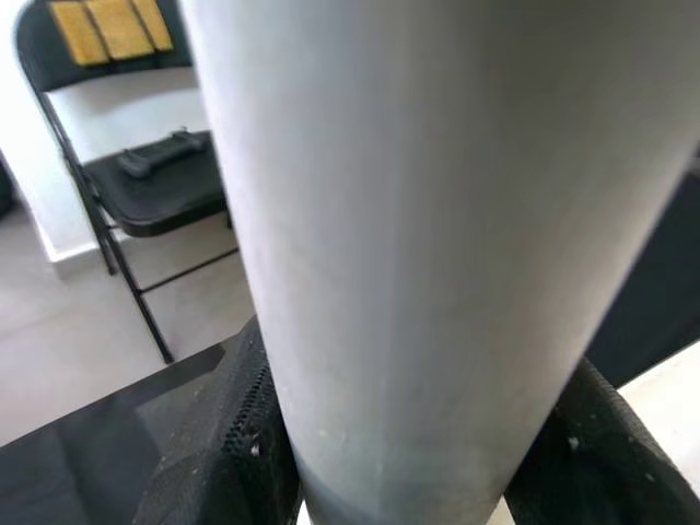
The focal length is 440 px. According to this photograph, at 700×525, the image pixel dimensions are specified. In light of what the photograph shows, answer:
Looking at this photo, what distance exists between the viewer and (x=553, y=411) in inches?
2.47

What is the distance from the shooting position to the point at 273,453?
0.061 m

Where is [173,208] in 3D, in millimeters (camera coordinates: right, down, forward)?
(-340, -96, 846)

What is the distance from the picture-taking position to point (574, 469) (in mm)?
60

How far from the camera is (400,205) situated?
4.3cm

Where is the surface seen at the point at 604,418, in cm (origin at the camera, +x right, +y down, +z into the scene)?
(3.6, 2.3, 6.2)

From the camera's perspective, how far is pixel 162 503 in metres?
0.055

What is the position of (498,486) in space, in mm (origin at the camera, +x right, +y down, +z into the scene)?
(22, 34, 66)

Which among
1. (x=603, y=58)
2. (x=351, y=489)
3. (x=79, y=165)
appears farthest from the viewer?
(x=79, y=165)

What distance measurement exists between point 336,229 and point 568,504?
0.050m

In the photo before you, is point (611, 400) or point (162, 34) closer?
point (611, 400)

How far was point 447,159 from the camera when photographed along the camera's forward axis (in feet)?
0.133

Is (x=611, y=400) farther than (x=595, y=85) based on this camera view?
Yes

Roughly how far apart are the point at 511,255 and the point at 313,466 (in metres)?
0.041

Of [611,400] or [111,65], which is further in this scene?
[111,65]

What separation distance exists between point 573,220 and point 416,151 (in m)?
0.018

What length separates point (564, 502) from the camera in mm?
61

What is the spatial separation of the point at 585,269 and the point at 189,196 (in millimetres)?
906

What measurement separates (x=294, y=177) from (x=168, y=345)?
1070 mm

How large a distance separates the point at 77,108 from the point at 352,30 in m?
1.111

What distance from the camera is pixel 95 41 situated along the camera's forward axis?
870 millimetres

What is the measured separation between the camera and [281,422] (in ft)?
0.211

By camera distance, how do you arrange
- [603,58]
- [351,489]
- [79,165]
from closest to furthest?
1. [603,58]
2. [351,489]
3. [79,165]
